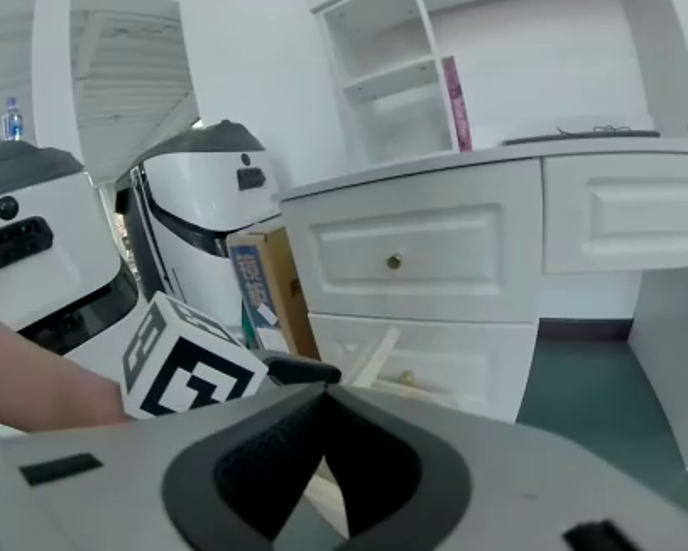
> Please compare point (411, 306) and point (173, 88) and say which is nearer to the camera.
Point (411, 306)
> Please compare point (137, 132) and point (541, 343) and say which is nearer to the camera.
Point (541, 343)
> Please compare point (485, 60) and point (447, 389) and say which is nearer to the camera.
Point (447, 389)
